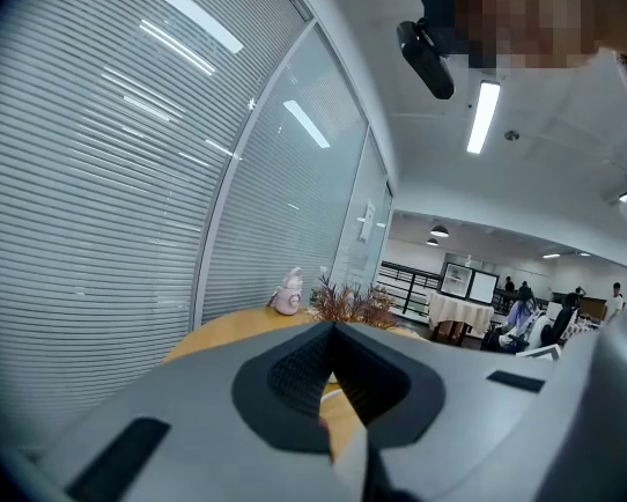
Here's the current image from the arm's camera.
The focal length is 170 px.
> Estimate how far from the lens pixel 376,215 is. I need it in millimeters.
2313 millimetres
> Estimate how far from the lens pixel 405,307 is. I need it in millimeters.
3262 millimetres
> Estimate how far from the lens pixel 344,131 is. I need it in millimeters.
1116 millimetres
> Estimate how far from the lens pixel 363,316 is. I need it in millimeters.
418 millimetres
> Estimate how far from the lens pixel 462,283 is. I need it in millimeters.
1986 millimetres
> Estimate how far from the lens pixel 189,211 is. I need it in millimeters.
535 millimetres
